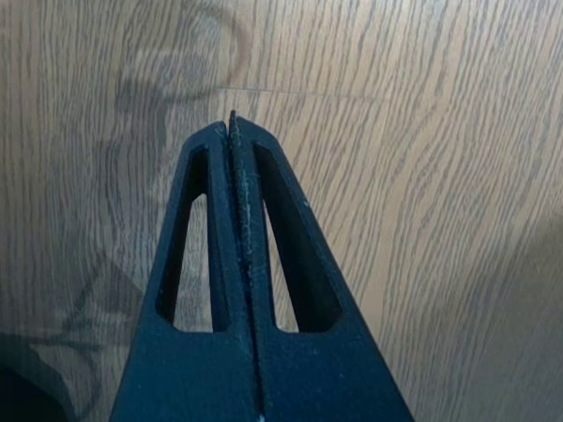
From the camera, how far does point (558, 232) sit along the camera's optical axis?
1.742 feet

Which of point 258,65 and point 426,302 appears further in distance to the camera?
point 426,302

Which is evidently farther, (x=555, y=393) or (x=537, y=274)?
(x=555, y=393)

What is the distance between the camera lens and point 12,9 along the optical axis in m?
0.39

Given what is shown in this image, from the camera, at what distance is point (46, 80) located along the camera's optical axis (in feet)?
1.36

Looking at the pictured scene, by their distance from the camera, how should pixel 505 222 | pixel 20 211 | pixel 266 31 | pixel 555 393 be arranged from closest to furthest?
1. pixel 266 31
2. pixel 20 211
3. pixel 505 222
4. pixel 555 393

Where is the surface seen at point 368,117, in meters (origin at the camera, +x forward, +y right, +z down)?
(0.460, 0.062, -0.070)

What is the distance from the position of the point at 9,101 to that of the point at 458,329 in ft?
1.40

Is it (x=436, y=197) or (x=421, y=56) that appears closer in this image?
(x=421, y=56)

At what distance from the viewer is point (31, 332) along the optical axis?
1.703ft

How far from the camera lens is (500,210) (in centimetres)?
51.4

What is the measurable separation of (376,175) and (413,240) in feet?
0.23

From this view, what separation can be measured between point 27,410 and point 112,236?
0.538 feet

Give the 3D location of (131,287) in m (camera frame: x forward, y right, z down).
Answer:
(0.505, -0.129, 0.065)

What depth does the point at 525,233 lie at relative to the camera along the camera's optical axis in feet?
1.73

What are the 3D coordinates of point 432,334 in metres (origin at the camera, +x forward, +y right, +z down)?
(0.566, 0.128, 0.107)

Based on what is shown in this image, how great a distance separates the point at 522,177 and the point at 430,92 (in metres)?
0.11

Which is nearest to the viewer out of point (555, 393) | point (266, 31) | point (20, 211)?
point (266, 31)

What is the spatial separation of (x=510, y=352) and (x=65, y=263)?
406 mm

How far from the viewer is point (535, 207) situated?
1.697 feet

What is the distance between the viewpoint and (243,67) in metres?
0.43

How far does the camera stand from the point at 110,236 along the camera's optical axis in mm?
482

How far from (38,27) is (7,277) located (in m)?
0.22
